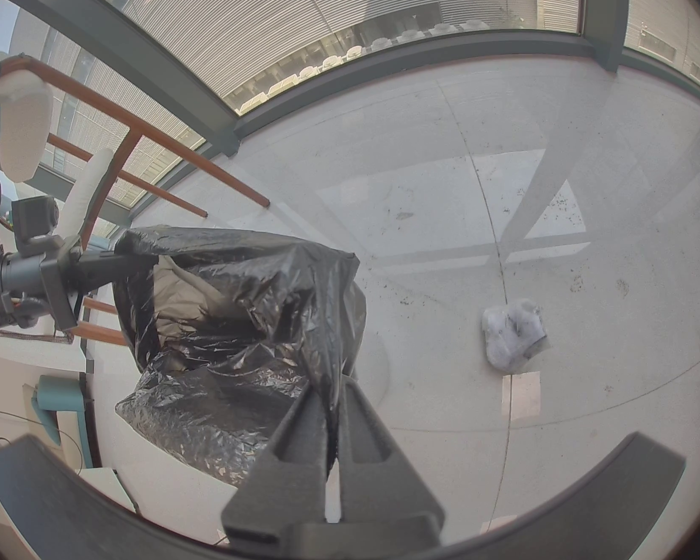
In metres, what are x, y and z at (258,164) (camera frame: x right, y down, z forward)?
(-0.317, -0.400, 0.662)

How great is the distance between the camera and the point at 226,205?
2.224 ft

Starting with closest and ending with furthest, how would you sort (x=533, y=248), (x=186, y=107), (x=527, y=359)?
(x=527, y=359)
(x=533, y=248)
(x=186, y=107)

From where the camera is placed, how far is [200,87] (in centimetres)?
52.0

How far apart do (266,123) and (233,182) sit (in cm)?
44.4

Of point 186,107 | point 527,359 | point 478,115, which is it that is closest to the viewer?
point 527,359

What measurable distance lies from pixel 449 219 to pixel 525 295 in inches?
7.57

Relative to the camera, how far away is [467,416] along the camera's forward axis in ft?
1.008

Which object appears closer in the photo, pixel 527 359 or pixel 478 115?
pixel 527 359

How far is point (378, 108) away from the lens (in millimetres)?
520

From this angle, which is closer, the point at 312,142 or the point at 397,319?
the point at 397,319

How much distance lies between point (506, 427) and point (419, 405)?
0.507 feet

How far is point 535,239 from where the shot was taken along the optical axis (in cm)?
32.1

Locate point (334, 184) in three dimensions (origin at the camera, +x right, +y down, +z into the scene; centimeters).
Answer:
(-3.7, -23.8, 51.1)

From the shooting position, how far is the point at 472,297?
1.142 feet

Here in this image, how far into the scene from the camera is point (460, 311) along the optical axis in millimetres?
351

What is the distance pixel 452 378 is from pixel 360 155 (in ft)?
1.726

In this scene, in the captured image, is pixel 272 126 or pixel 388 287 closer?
pixel 388 287

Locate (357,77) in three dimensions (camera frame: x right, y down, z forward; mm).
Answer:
(35, -656, 546)

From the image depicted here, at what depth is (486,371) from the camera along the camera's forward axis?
31.4cm

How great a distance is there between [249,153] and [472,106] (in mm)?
763

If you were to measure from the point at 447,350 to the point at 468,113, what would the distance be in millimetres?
539

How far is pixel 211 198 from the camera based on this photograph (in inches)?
29.08
